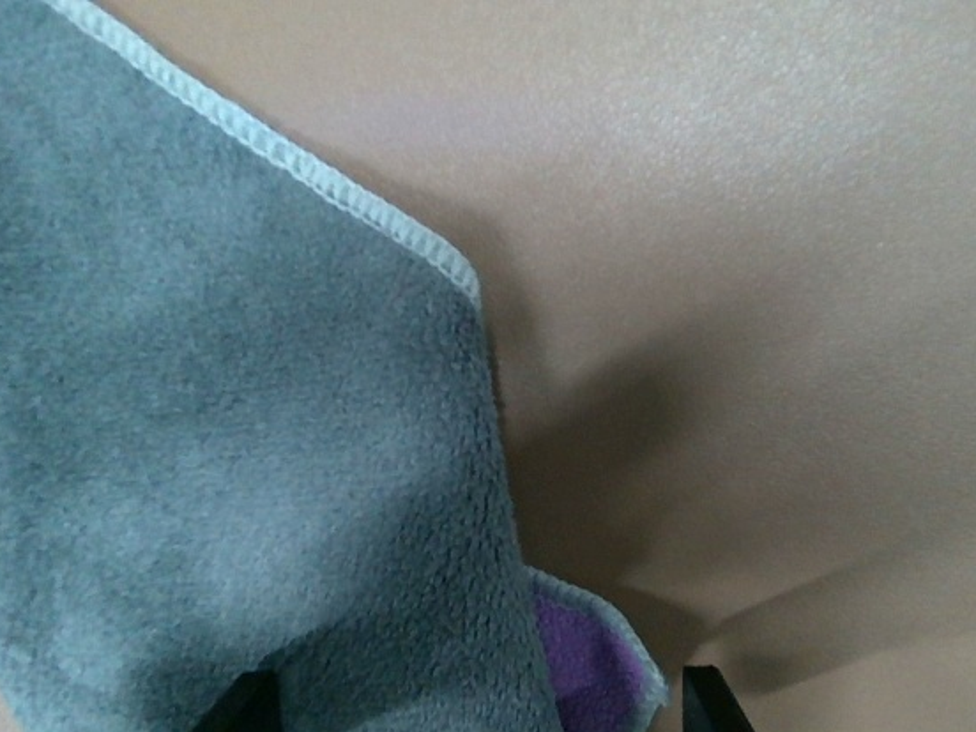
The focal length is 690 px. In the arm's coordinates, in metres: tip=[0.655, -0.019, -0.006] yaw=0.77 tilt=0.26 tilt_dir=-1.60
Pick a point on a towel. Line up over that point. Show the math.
Towel: pixel (225, 462)
Where the gripper would land: (484, 676)
Gap right in the picture: about -0.053 m
Gap up in the picture: about 0.056 m
Picture right, in the arm's axes = (cos(yaw), sin(yaw)) = (cos(0.77), sin(0.77)) = (0.718, 0.696)
Picture up, in the arm's axes = (-sin(yaw), cos(yaw)) = (-0.696, 0.718)
Move = gap right * picture right + gap up * picture up = -0.053 * (0.718, 0.696) + 0.056 * (-0.696, 0.718) = (-0.077, 0.003) m
Target = tip + move = (0.655, -0.019) + (-0.077, 0.003) = (0.578, -0.016) m
Length of the move = sqrt((-0.077)^2 + 0.003^2) = 0.077 m
Lined up before moving (within 0.02 m)? 0.077 >= 0.02, so no
